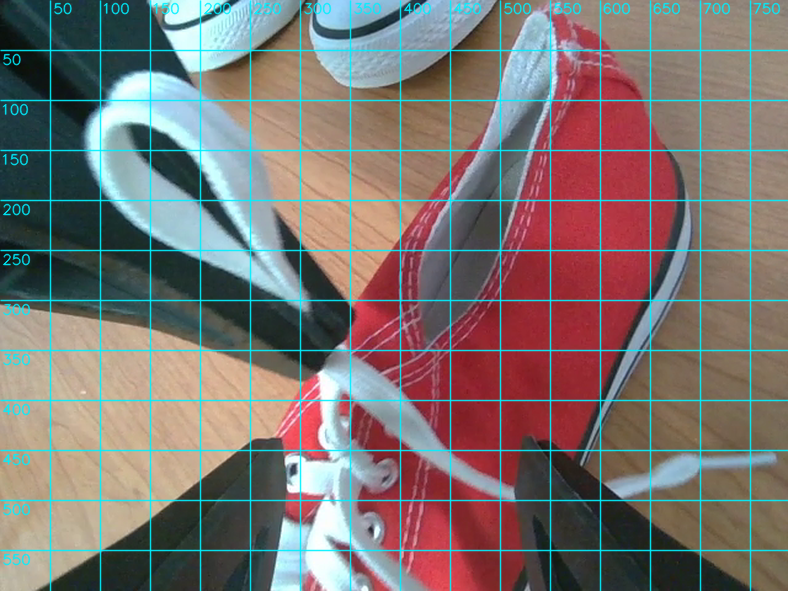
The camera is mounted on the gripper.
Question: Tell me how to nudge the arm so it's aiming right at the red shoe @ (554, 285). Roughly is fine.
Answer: 4 cm right, then 2 cm up.

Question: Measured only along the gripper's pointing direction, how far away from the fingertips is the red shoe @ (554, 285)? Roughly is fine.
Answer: 4 cm.

